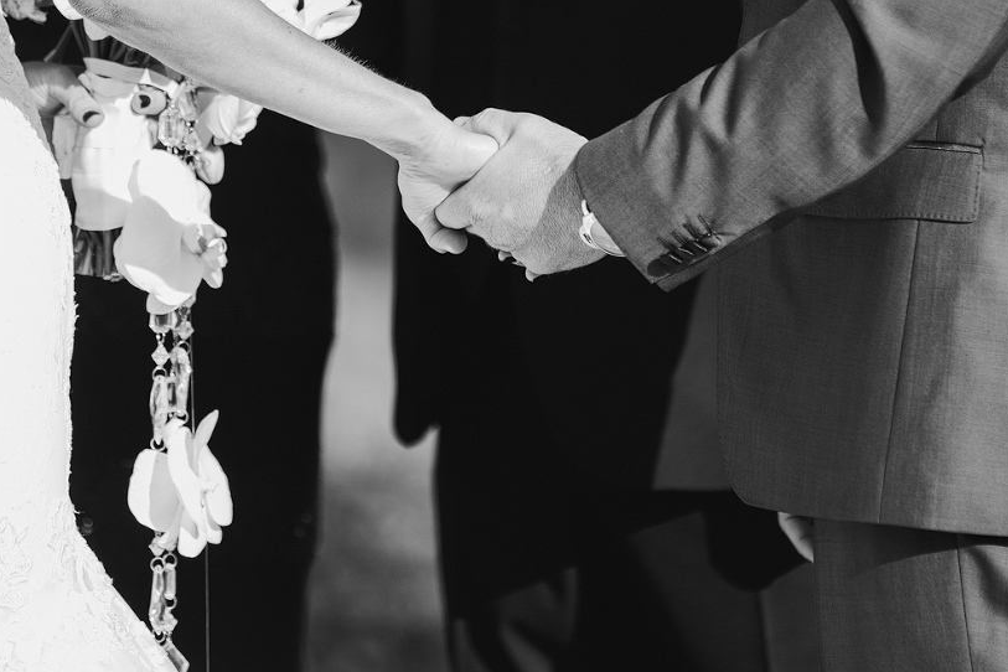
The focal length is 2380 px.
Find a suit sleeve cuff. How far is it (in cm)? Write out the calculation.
Pixel: (640, 211)
Opposite edges: (587, 144), (691, 277)
Size in the image = sqrt((691 - 587)^2 + (277 - 144)^2) = 169 px
Physical size: about 13.2 cm
Distance = focal length * physical size / size in the image = 2380 * 13.2 / 169 = 185.9 cm
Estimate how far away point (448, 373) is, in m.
2.657
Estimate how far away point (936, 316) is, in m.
1.766
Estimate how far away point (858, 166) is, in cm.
176.7
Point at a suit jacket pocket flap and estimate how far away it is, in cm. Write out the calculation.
Pixel: (913, 186)
Opposite edges: (802, 210), (980, 171)
Size in the image = sqrt((980 - 802)^2 + (210 - 171)^2) = 182 px
Physical size: about 13.6 cm
Distance = focal length * physical size / size in the image = 2380 * 13.6 / 182 = 177.8 cm
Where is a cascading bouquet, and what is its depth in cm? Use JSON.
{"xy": [179, 138], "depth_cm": 209.9}
